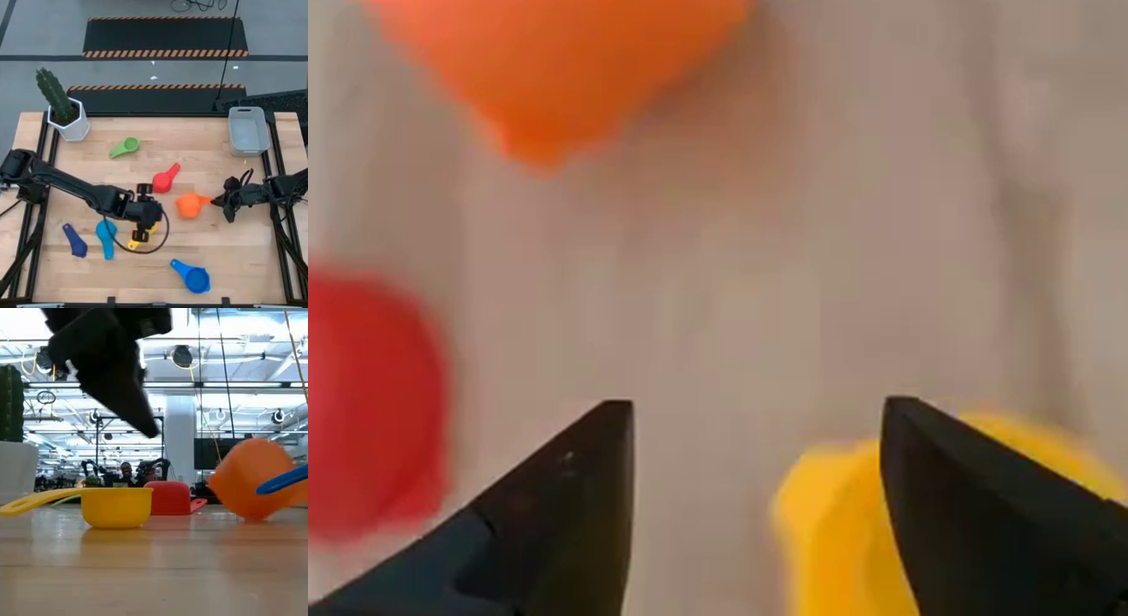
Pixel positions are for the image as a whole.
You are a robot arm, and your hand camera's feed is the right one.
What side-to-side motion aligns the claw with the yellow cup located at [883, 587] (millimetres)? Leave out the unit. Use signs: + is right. 29
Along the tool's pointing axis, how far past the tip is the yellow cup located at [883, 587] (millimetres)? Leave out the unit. 36
